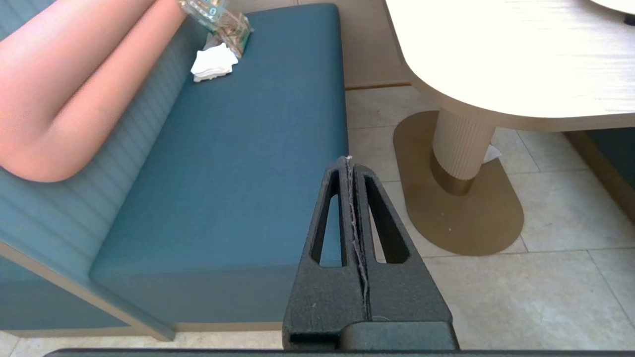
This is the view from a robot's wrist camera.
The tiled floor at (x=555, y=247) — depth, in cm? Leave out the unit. 101.4
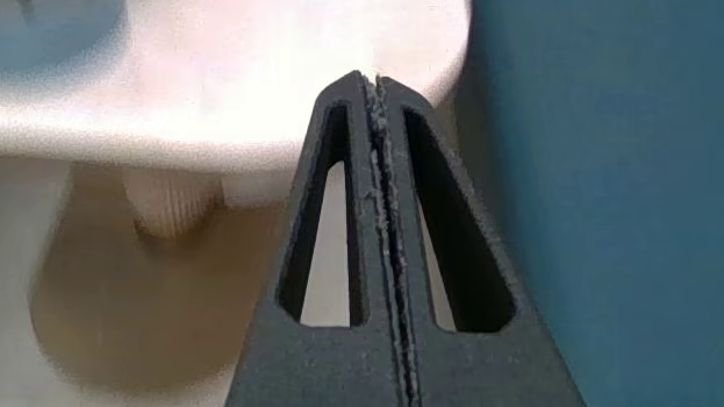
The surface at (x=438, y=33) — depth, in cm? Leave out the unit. 45.7
